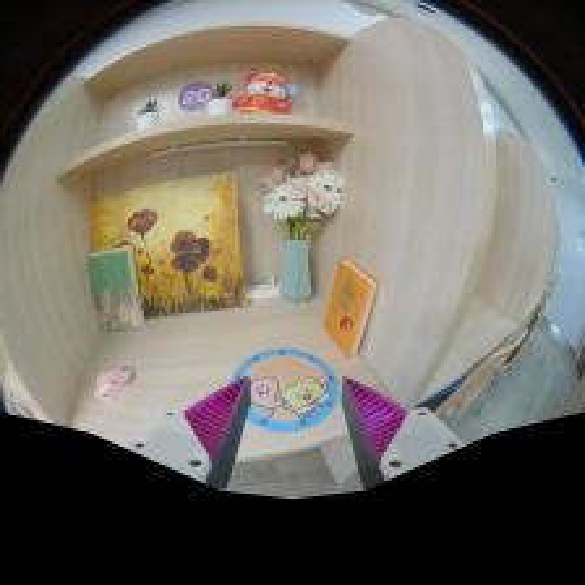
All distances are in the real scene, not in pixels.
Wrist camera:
how far the spot at pixel (139, 134) from the spot at pixel (309, 108)
About 50.0 cm

How far is the spot at pixel (259, 272) from me, looking through this camera?
About 76.5 cm

Tell me how far into the scene the spot at pixel (139, 134) sits, measured from the camera.
About 27.9 cm

Is the spot at pixel (270, 126) in front of the spot at pixel (309, 108), as seen from the camera? (Y/N)
Y

Can you tell how far the spot at pixel (361, 228) is from the camera?
About 45.9 cm

If you stretched a string from the spot at pixel (257, 212) straight to the spot at pixel (259, 272), how long would it be?
About 20.2 cm

The spot at pixel (163, 400) or the spot at pixel (257, 212), which one's closer?
The spot at pixel (163, 400)

